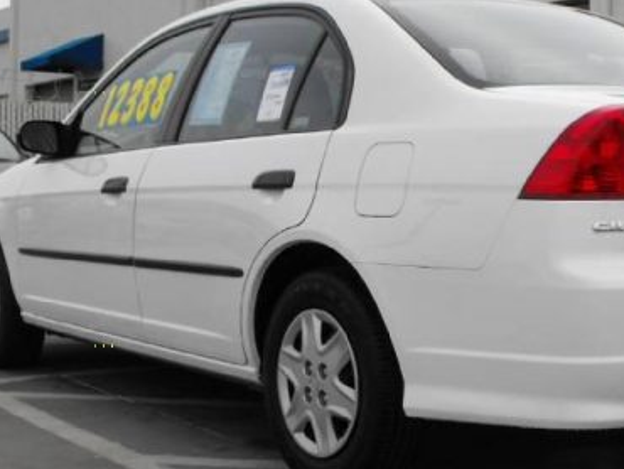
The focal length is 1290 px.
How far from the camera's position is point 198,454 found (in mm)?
4715

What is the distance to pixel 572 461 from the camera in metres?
4.54

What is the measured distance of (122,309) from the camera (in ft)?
17.1

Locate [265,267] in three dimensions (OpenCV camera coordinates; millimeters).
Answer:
(-150, 108, 4273)

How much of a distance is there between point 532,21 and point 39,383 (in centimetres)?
303

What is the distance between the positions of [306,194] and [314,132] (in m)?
0.23

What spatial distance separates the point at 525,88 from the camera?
375cm

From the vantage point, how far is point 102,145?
18.3 feet

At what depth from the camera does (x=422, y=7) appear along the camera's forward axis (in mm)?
4344

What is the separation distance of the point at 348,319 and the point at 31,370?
3.10 meters

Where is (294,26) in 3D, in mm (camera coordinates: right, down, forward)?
(-60, -731, 4579)

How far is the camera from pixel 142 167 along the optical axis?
5096 mm

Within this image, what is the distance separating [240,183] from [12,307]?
2.30 m

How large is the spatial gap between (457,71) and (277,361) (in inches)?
44.0

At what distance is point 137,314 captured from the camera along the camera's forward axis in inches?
201

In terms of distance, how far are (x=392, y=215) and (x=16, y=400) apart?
2651mm

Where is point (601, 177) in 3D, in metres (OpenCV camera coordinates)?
(0.76, -0.15, 3.35)

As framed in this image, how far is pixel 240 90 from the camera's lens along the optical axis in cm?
473
